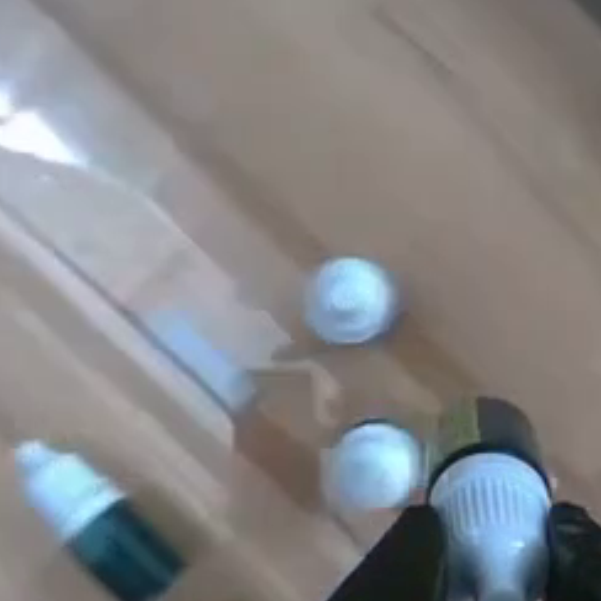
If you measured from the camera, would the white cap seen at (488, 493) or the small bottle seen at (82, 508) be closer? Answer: white cap
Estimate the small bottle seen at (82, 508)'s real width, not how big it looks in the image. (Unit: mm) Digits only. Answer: 17
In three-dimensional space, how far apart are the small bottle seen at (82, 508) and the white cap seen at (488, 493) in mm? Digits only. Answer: 120
